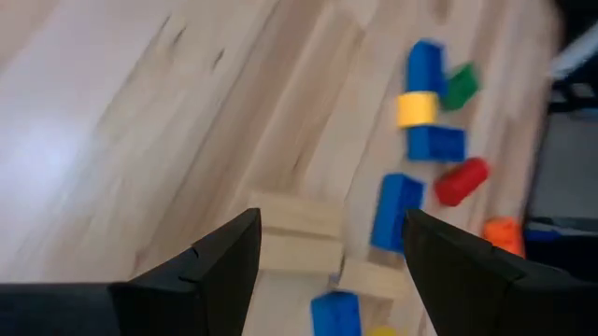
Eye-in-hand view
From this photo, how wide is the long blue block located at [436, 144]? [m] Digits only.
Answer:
0.033
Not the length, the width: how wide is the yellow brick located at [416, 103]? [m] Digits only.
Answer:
0.036
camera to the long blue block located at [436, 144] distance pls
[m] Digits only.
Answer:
0.276
